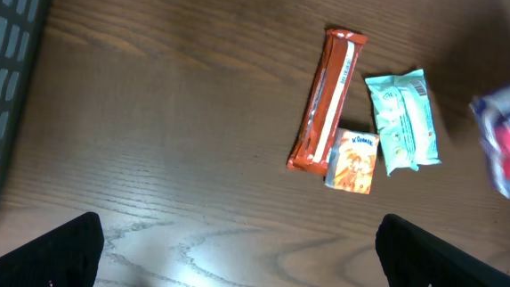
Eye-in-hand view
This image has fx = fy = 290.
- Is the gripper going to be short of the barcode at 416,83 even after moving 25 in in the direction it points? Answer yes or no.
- no
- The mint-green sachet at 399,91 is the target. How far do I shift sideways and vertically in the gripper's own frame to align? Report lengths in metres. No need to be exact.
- It's 0.19 m right and 0.04 m down.
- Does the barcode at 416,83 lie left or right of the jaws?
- The barcode at 416,83? right.
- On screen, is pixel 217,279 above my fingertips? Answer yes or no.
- No.
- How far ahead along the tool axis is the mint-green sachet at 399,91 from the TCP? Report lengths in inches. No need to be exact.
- About 10 in, forward only.
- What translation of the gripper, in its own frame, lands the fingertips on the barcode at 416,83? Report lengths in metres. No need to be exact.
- You'd move 0.21 m right, 0.03 m down and 0.26 m forward.
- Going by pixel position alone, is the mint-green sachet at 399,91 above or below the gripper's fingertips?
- In the picture, the mint-green sachet at 399,91 is above the gripper's fingertips.
